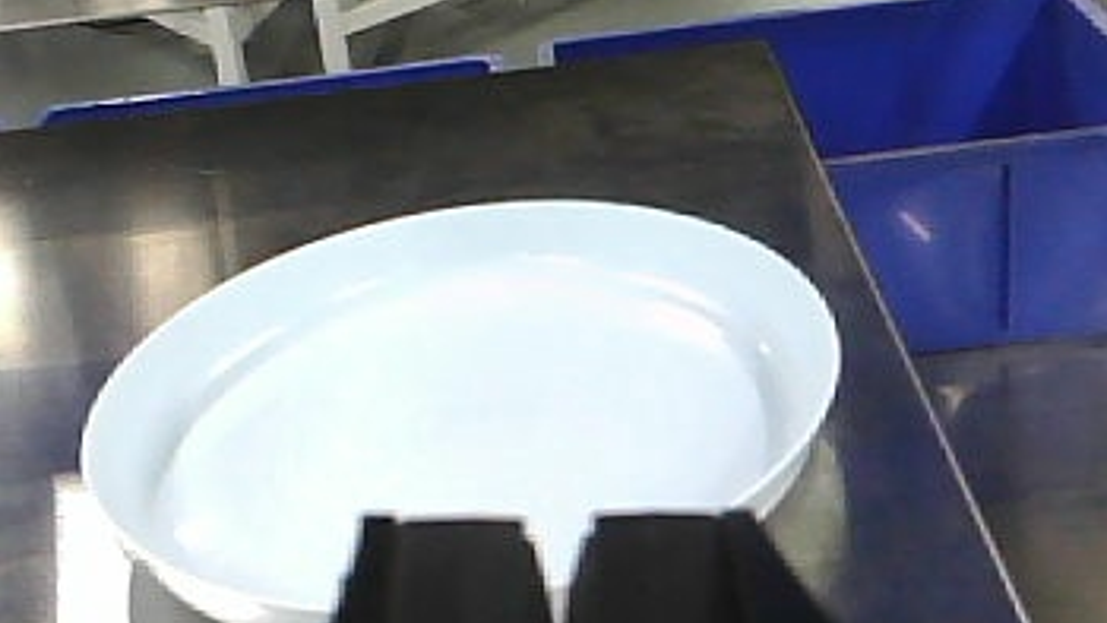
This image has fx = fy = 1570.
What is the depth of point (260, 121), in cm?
62.3
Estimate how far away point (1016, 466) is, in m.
1.078
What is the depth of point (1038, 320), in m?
1.156
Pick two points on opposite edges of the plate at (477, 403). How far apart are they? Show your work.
Actual size ≈ 18.0 cm
Opposite edges: (90, 487), (832, 328)
Apparent size = √((832 − 90)² + (487 − 328)²) = 759 px
